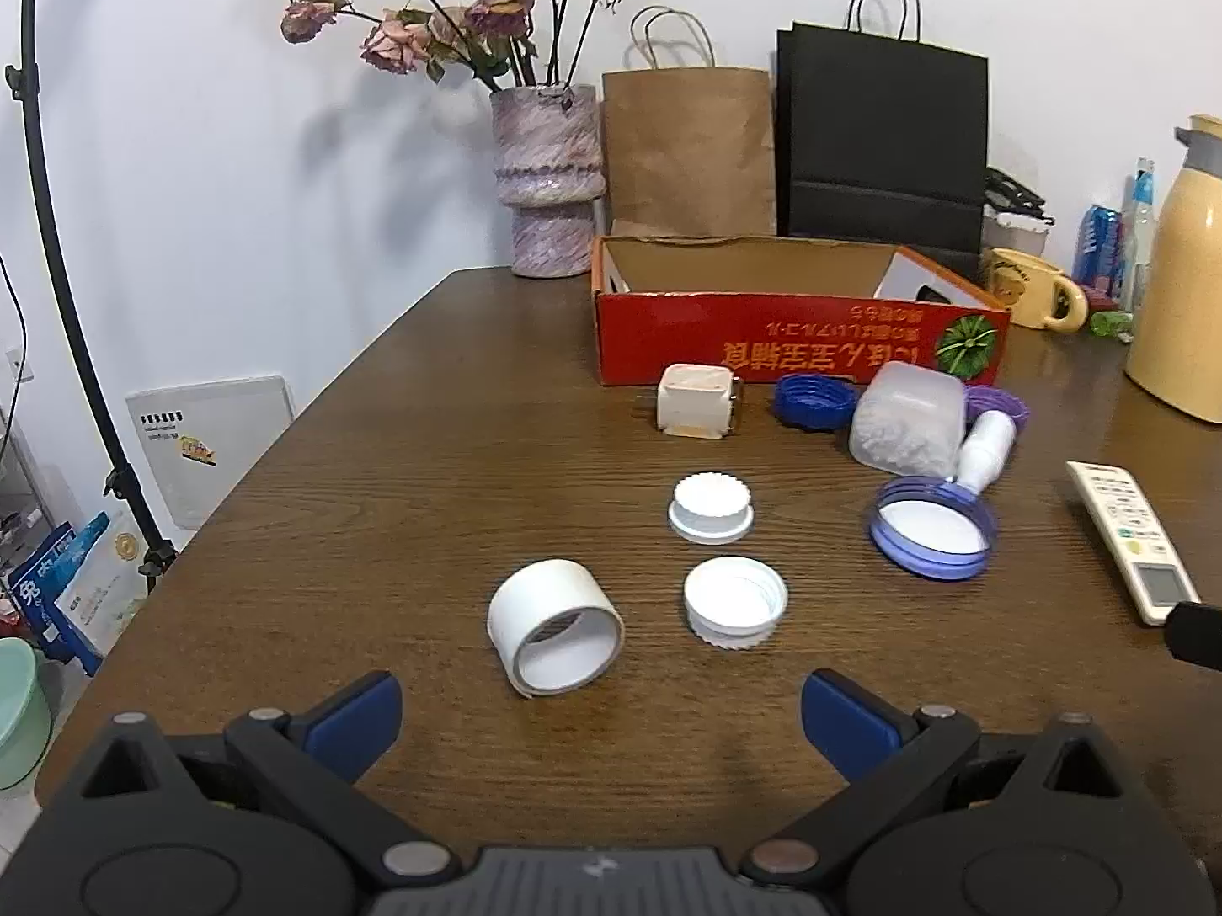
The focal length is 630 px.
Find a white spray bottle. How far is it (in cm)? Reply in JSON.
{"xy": [986, 452], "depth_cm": 31.6}
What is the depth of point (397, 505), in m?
0.339
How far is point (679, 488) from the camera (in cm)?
31.1
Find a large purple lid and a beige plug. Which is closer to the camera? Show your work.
Large purple lid: at (931, 528), depth ≈ 29.3 cm
Beige plug: at (696, 402), depth ≈ 37.0 cm
Comparison: 29.3 < 37.0
Closer: large purple lid
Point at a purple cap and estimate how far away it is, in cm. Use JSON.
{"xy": [999, 403], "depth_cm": 37.8}
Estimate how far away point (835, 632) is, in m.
0.249
